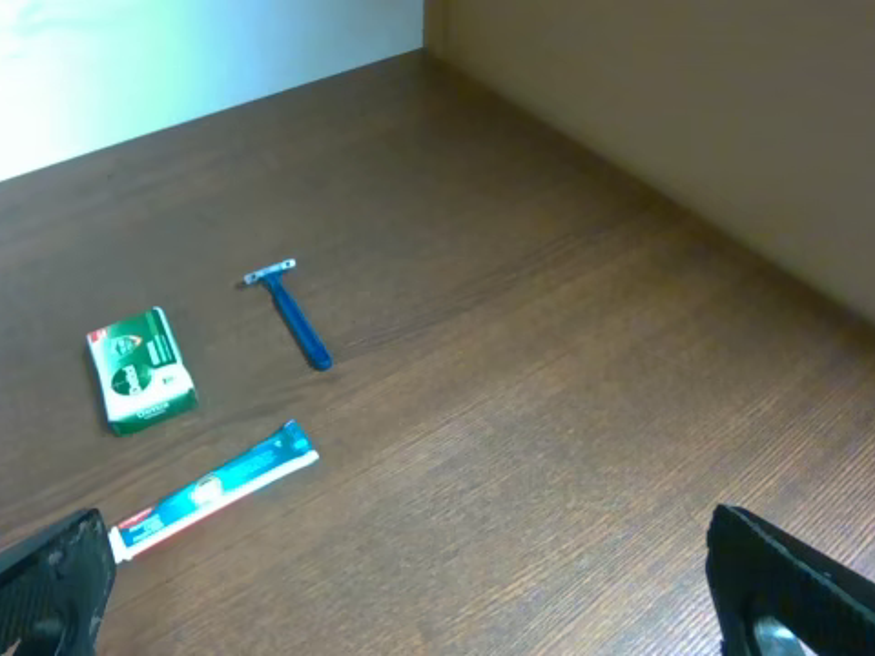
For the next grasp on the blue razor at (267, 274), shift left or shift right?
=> left
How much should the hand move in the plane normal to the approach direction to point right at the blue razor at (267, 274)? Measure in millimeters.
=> left: 110; down: 96
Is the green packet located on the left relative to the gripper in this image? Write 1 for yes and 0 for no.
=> 1
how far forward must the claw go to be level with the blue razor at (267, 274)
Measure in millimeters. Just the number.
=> 400
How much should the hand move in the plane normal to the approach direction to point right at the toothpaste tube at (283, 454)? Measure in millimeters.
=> left: 73; down: 164
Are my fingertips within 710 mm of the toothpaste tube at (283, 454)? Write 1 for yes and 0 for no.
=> 1
